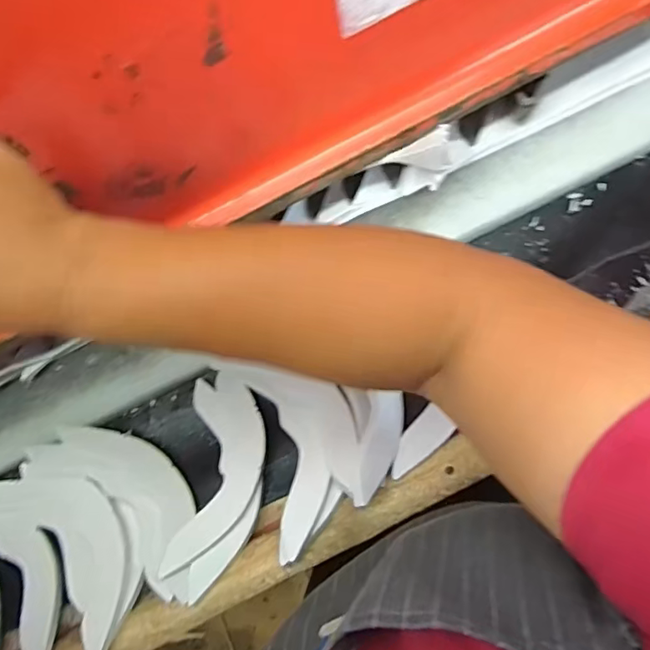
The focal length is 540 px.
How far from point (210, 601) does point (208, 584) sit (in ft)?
0.047

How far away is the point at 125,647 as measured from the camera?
449mm

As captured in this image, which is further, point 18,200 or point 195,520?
point 195,520

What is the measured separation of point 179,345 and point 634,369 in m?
0.201

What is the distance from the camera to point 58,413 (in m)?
0.519

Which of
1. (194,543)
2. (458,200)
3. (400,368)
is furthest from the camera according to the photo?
(458,200)

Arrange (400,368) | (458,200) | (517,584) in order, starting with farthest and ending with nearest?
(458,200) > (400,368) > (517,584)

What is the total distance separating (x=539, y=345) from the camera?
8.77 inches

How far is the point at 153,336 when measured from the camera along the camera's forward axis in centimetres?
26.4

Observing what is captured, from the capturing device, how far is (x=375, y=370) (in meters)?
0.274

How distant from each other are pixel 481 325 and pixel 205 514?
1.064 ft

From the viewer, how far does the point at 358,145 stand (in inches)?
16.67

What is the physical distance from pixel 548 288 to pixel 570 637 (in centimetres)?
14.5

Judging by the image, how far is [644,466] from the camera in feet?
0.576

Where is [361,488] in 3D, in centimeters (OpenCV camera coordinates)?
(2.8, 12.5, 41.3)

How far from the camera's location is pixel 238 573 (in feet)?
1.478

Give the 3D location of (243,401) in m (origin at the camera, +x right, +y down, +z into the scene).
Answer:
(-0.077, 0.072, 0.507)

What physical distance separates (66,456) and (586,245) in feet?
1.729

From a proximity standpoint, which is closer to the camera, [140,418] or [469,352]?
[469,352]

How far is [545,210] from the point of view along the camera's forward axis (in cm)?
52.7

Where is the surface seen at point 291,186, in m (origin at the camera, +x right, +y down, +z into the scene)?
(-0.027, -0.109, 0.425)

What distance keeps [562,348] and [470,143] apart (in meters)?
0.330

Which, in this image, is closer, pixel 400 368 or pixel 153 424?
pixel 400 368
